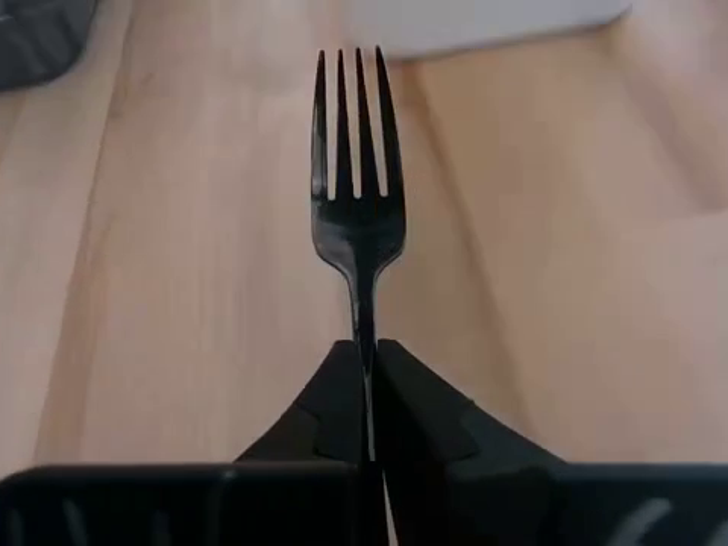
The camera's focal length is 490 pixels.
(1) Which is farther from the spot the photo was taken from, the surface at <658, 276> or the surface at <197, 41>?
Solution: The surface at <197, 41>
(2) How far from the camera would you say the surface at <631, 281> is?
Solution: 0.148 m
(3) What's the range from the camera to the surface at <382, 349>?
Solution: 0.100 m
(4) Does the gap between the lens and the surface at <566, 194> exceed 0.2 m?
Solution: No
(5) Which one is more in the foreground, the surface at <709, 97> or the surface at <381, 291>?
Solution: The surface at <381, 291>
